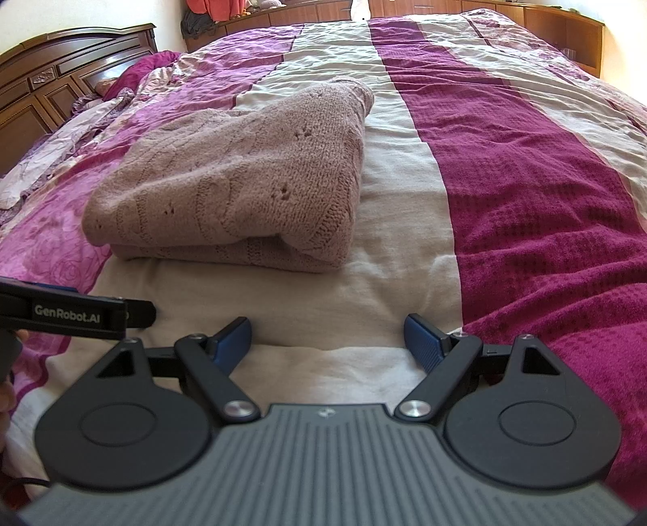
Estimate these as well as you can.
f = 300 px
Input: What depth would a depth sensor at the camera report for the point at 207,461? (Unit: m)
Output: 0.040 m, roughly.
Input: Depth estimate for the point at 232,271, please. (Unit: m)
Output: The camera is 0.178 m from the point at 232,271.
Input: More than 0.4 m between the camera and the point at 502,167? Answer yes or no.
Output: no
